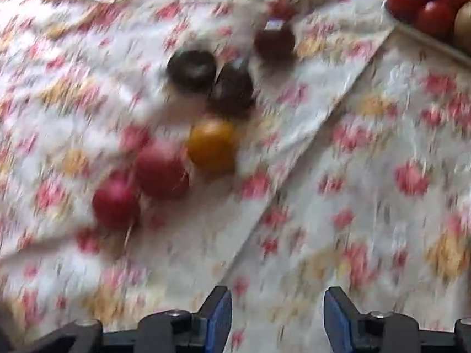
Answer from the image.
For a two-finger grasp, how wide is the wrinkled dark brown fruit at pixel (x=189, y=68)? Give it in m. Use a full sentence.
The breadth of the wrinkled dark brown fruit at pixel (x=189, y=68) is about 0.041 m.
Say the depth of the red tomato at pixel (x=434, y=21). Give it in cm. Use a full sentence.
The red tomato at pixel (x=434, y=21) appears at a camera distance of 29.9 cm.
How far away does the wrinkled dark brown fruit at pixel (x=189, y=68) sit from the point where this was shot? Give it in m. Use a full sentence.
From where the picture was taken, the wrinkled dark brown fruit at pixel (x=189, y=68) is about 0.312 m away.
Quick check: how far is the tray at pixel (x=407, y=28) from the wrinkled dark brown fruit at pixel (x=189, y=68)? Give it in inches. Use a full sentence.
The direct distance between the tray at pixel (x=407, y=28) and the wrinkled dark brown fruit at pixel (x=189, y=68) works out to 7.1 in.
